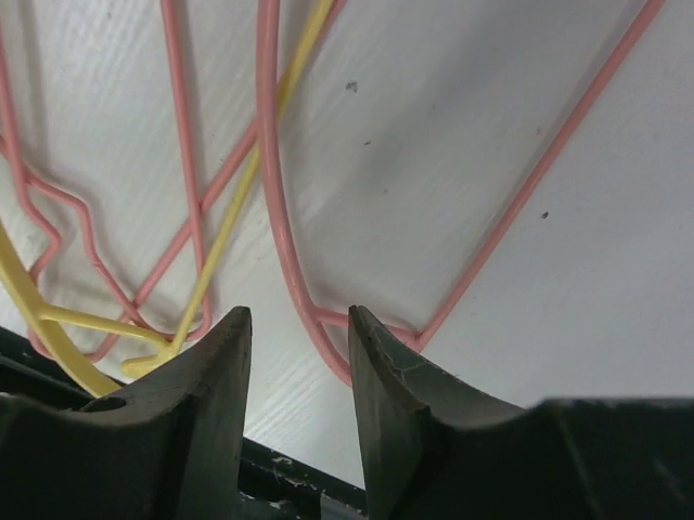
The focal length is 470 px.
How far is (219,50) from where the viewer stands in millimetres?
152

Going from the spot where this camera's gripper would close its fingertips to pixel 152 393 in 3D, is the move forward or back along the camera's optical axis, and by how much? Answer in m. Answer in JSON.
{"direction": "back", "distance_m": 0.072}

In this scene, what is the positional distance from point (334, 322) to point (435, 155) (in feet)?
0.28

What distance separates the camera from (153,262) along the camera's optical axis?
19.5 centimetres

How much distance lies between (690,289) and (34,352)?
12.18 inches

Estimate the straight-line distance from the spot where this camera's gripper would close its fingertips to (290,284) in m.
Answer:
0.05

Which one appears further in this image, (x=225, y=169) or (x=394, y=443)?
(x=225, y=169)

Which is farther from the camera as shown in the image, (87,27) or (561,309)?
(561,309)

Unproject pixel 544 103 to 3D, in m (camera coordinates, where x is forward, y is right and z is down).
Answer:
(0.169, 0.068, -0.054)

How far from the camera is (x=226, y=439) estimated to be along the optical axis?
9.7 centimetres

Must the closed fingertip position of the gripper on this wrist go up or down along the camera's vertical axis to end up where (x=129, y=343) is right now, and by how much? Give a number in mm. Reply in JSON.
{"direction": "down", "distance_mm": 24}

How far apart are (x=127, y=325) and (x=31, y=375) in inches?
3.12

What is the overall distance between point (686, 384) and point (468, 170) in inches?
6.85

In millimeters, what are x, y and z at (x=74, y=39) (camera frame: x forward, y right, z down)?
(146, -90, -73)

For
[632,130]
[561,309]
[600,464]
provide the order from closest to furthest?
[600,464]
[632,130]
[561,309]

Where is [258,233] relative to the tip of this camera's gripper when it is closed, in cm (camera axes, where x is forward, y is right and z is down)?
(4.2, -2.1, -2.8)

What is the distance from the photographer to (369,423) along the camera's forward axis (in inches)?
4.05

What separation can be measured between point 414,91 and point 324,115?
0.105 ft

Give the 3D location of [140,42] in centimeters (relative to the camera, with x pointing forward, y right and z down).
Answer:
(14.9, -6.8, -7.2)

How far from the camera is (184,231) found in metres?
0.19

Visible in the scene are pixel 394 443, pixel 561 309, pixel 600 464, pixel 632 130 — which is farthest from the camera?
pixel 561 309

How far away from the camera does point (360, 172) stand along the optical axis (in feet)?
0.59

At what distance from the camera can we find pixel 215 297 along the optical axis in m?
0.21

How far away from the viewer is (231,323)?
0.395ft

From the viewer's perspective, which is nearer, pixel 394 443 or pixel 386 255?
pixel 394 443

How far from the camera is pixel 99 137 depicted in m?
0.16

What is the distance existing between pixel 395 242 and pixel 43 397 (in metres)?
0.20
